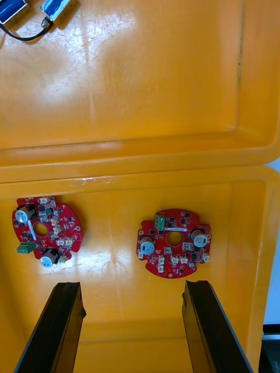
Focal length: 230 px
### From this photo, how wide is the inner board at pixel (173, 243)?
90 mm

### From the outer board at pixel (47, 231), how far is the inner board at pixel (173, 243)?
157 mm

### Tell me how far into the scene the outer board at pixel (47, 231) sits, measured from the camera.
282 mm

